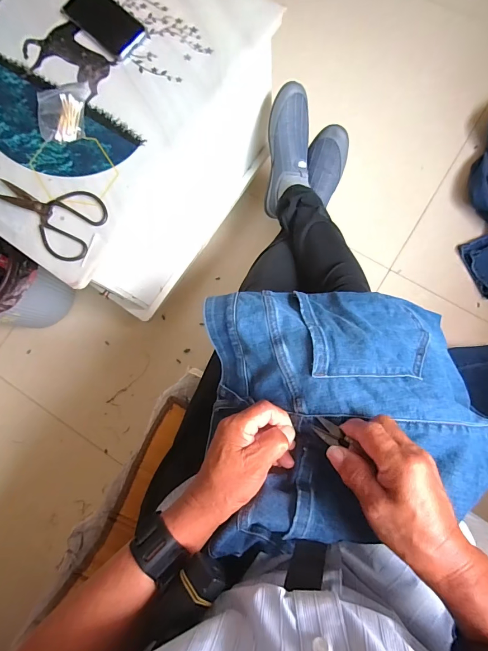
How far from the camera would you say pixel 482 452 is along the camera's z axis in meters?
0.392

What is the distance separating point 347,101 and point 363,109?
56mm

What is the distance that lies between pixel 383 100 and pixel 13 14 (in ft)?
3.175

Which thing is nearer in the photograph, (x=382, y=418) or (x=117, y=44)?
(x=382, y=418)

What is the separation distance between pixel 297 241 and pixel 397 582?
0.565 metres

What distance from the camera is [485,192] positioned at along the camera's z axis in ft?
2.862

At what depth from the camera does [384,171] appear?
996 mm

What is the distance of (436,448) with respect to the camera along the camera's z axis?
0.374 metres

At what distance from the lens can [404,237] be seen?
0.925m

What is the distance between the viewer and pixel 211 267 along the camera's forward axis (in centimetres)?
94.0

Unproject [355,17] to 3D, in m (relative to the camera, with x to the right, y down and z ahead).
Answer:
(0.367, -1.010, 1.126)

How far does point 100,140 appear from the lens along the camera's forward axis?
1.913 ft

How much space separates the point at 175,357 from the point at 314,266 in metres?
0.463

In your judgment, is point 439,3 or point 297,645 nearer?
point 297,645

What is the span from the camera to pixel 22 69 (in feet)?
2.076

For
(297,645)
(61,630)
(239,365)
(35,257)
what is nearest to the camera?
(297,645)

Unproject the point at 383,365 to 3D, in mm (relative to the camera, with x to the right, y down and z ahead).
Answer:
(162, 47, 390)

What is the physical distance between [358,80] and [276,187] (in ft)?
2.058

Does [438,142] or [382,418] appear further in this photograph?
[438,142]

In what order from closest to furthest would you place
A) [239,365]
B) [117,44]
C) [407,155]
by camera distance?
[239,365] → [117,44] → [407,155]

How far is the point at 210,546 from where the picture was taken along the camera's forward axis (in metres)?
0.339

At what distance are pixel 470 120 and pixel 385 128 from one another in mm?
231

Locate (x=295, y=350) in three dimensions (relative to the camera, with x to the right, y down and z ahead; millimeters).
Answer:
(60, 30, 391)
